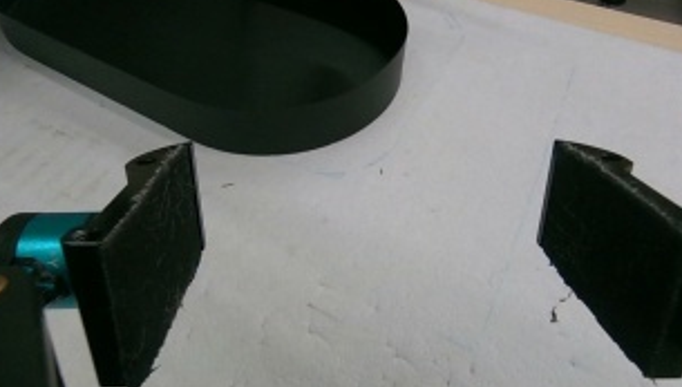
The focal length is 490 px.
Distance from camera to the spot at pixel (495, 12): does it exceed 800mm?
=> No
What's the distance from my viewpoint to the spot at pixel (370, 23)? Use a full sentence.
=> The range from the camera to the spot at pixel (370, 23) is 311mm.
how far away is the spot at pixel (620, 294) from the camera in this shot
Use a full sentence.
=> Relative to the camera, the spot at pixel (620, 294) sits at a depth of 87mm.
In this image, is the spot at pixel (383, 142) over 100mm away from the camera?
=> Yes
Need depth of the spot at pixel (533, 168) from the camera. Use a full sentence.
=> From the look of it, the spot at pixel (533, 168) is 243mm from the camera.
